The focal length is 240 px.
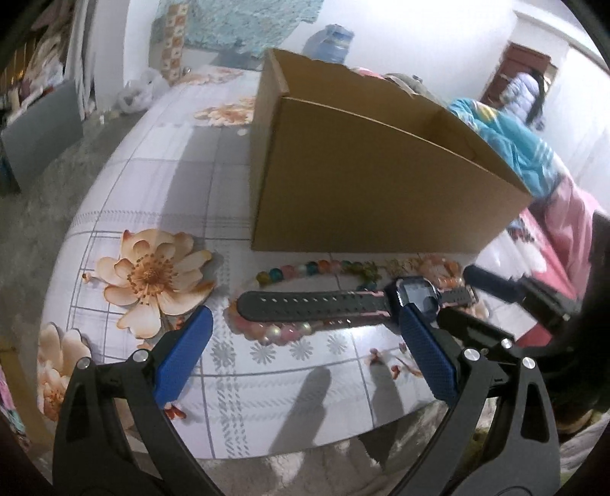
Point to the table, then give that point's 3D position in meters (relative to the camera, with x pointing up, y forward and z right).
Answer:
(160,183), at (0.055, 0.180, -0.134)

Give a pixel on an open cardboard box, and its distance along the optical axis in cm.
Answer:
(374, 168), 12.3 cm

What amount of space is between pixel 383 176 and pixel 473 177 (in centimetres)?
7.9

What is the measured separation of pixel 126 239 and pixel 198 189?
0.080 metres

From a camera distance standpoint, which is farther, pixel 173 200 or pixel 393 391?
pixel 173 200

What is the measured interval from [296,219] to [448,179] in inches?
4.24

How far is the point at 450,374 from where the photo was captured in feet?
0.191

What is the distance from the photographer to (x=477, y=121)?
595mm

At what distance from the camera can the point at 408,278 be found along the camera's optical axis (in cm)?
17.7

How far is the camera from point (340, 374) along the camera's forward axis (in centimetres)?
13.2

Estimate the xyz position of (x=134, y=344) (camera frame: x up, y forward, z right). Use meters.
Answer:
(-0.060, 0.101, -0.102)

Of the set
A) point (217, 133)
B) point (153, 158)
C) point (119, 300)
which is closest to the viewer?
point (119, 300)

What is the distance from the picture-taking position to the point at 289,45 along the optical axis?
1.473 metres

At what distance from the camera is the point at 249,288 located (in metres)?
0.152

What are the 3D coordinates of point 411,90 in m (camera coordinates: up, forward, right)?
(0.594, 0.706, 0.411)

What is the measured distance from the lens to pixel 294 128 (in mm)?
97

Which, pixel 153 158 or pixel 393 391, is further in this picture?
pixel 153 158

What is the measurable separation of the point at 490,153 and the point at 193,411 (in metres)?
0.408

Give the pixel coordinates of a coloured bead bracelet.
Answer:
(305, 267)

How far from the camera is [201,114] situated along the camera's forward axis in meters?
0.276
